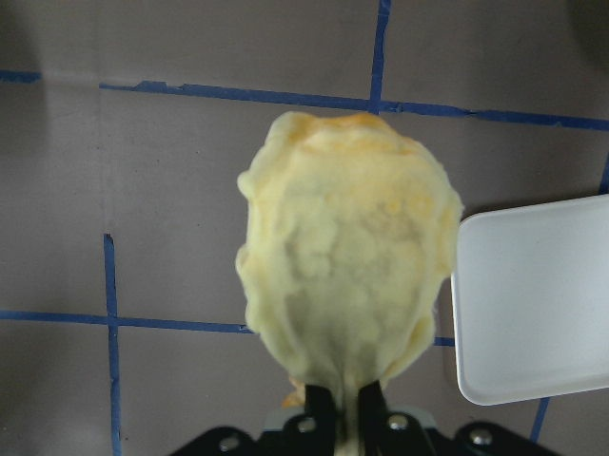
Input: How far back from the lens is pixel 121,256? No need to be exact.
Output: Estimated at 44 cm.
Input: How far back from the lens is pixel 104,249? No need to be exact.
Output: Estimated at 44 cm.
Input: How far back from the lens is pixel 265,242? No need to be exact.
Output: Estimated at 14 cm.
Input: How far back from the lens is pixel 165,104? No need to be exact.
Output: Estimated at 40 cm.
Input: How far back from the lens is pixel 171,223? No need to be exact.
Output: Estimated at 43 cm.
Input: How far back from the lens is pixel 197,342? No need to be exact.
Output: Estimated at 47 cm.
